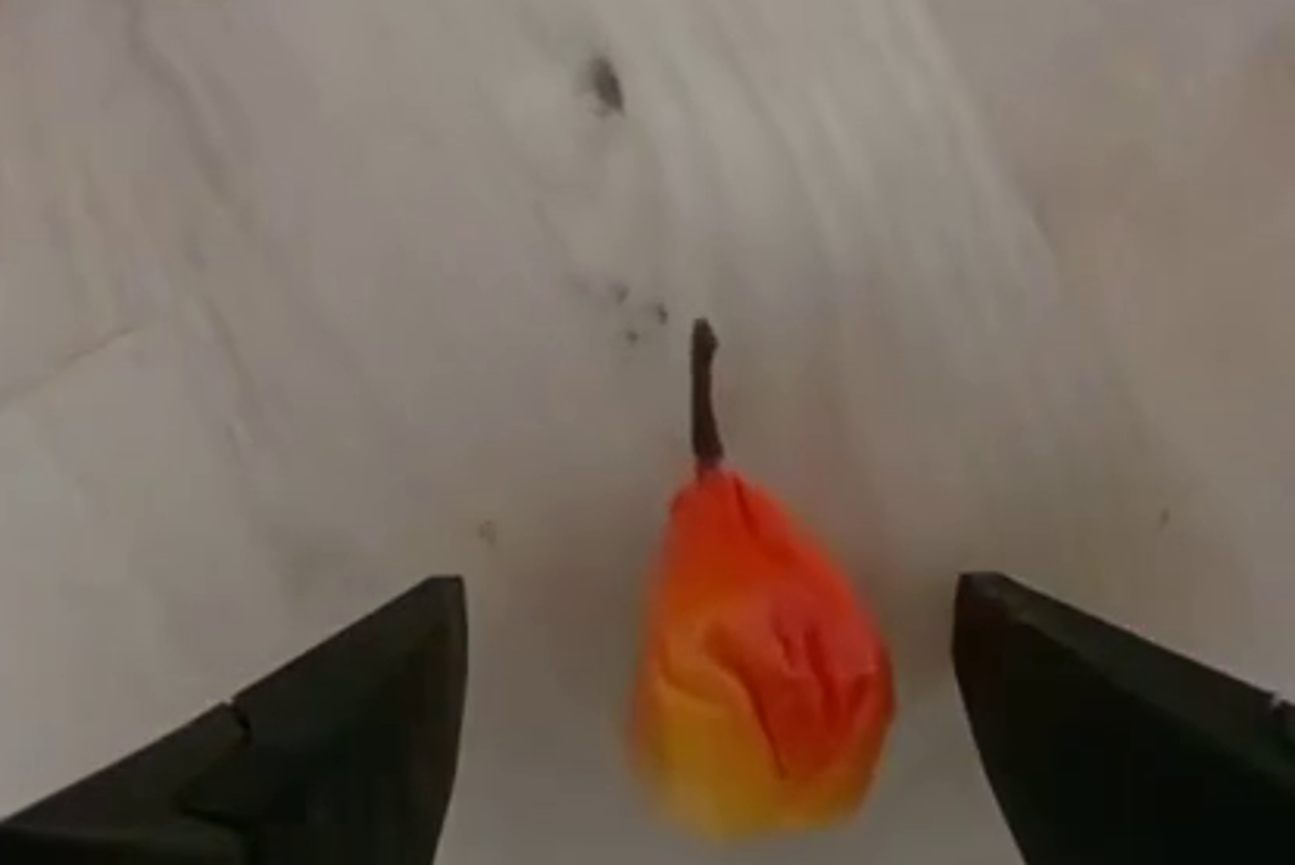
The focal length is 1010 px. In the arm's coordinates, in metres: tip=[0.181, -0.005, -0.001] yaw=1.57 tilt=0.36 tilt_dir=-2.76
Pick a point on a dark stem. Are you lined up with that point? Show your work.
Dark stem: at (706, 407)
Going straight down, the gripper lands at: (705, 612)
Offset right in the image ≈ 0.000 m
Offset up in the image ≈ 0.022 m
Image right, in the arm's axes = (cos(yaw), sin(yaw)) = (cos(1.57), sin(1.57)) = (0.001, 1.000)
Image up, in the arm's axes = (-sin(yaw), cos(yaw)) = (-1.000, 0.001)
Move = offset right × image right + offset up × image up = 0.000 × (0.001, 1.000) + 0.022 × (-1.000, 0.001) = (-0.022, 0.000) m
Goal = tip + move = (0.181, -0.005) + (-0.022, 0.000) = (0.159, -0.005) m
Distance to move = √((-0.022)² + 0.000²) = 0.022 m
Lined up (within 0.02 m)? 0.022 ≥ 0.02, so no
